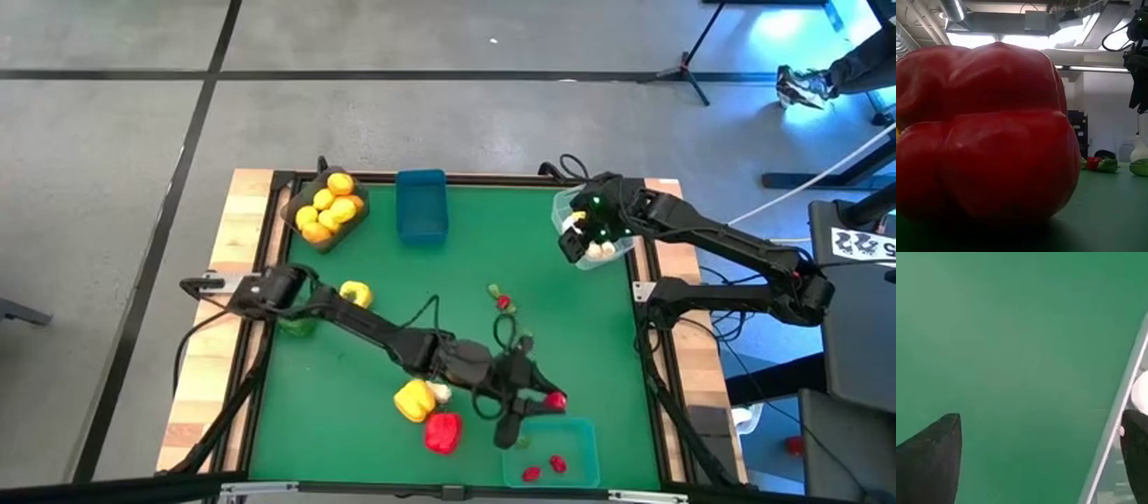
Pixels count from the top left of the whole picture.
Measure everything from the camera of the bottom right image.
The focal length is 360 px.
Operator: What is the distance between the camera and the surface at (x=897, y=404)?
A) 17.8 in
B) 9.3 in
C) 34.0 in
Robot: B)
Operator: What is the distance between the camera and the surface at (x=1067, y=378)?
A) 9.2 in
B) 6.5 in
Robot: A)
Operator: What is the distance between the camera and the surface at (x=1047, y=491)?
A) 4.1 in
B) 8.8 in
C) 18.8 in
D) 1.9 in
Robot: B)
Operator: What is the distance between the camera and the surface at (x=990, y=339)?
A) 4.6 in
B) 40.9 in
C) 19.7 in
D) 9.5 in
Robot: D)
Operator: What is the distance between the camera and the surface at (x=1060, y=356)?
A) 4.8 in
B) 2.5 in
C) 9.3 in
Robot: C)
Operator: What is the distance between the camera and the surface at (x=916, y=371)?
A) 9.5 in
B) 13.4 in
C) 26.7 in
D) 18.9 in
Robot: A)
